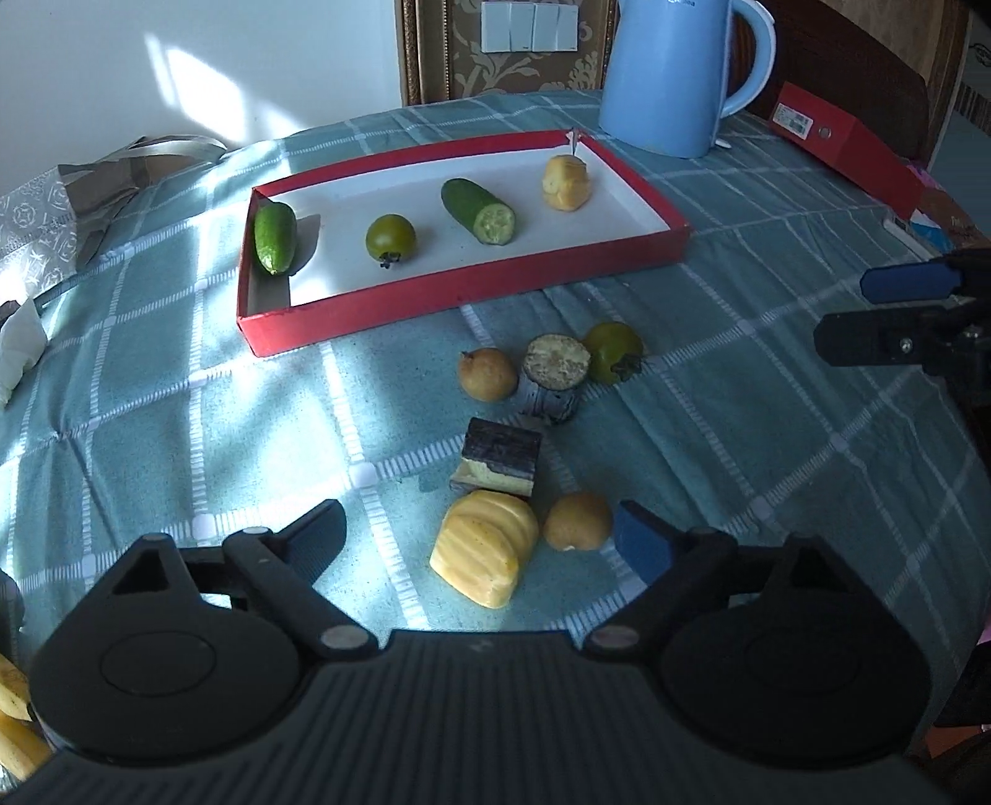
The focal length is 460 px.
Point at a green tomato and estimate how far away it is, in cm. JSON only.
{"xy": [612, 350], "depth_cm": 23.5}
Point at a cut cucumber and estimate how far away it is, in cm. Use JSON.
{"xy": [477, 210], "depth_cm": 30.6}
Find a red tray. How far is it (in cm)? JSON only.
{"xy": [471, 291], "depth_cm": 27.8}
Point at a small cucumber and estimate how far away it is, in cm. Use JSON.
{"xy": [277, 237], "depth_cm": 29.4}
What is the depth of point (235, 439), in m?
0.23
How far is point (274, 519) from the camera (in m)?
0.20
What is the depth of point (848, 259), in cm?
35.9
